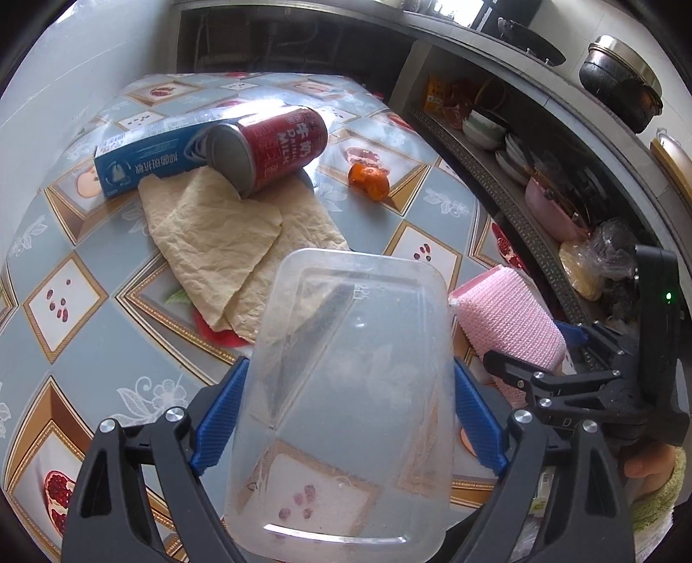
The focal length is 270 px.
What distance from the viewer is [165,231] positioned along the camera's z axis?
14.8 centimetres

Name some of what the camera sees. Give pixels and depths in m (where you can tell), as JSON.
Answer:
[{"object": "red can", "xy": [268, 150], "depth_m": 0.164}, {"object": "clear plastic container", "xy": [346, 390]}]

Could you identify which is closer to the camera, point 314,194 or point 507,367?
point 507,367

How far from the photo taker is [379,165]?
0.945 feet

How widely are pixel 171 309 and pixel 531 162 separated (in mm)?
926

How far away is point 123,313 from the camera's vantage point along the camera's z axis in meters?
0.12

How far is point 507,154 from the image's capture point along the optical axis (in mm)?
724

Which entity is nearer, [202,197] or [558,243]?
[202,197]

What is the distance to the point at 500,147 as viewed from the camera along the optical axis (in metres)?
0.77

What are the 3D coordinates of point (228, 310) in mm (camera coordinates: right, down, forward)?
(-68, 11, 143)

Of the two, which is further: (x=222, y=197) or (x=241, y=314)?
(x=222, y=197)

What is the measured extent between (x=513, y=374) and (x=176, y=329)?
0.681 feet

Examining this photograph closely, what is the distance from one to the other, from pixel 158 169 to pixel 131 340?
157 mm

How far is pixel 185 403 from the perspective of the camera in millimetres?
115

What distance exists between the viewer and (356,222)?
0.22 m

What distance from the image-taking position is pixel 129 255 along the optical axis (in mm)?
144

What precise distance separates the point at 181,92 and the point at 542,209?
3.021ft

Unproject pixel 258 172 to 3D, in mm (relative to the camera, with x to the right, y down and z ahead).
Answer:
(-61, -83, 167)
